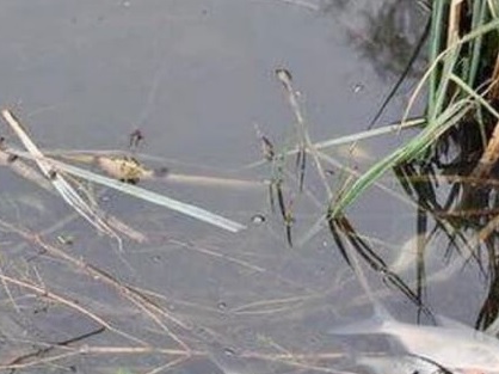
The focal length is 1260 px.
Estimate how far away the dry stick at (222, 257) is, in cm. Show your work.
Edges: (167, 239), (265, 270)
Actual span ≈ 30.4 cm
Span in the image = √((265 - 167)² + (270 - 239)²) = 103 px
Depth = focal length · actual span / span in the image = 1260 · 30.4 / 103 = 371.9 cm
